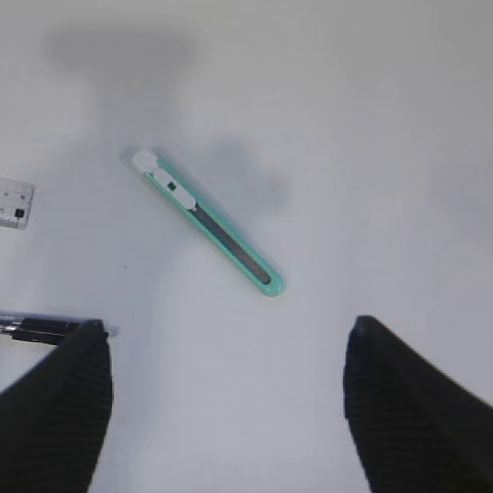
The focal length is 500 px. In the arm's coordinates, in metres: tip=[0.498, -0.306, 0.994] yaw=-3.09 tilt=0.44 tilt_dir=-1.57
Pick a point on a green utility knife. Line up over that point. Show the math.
Green utility knife: pixel (154, 168)
Where the gripper would land: (211, 271)
Offset right in the picture ≈ -0.036 m
Offset up in the picture ≈ 0.066 m
Picture right, in the arm's axes = (cos(yaw), sin(yaw)) = (cos(-3.09), sin(-3.09)) = (-0.999, -0.052)
Picture up, in the arm's axes = (-sin(yaw), cos(yaw)) = (0.052, -0.999)
Move = offset right * picture right + offset up * picture up = -0.036 * (-0.999, -0.052) + 0.066 * (0.052, -0.999) = (0.039, -0.064) m
Target = tip + move = (0.498, -0.306) + (0.039, -0.064) = (0.537, -0.370) m
Distance to move = sqrt(0.039^2 + (-0.064)^2) = 0.075 m
Lined up already (within 0.02 m)? 0.075 >= 0.02, so no
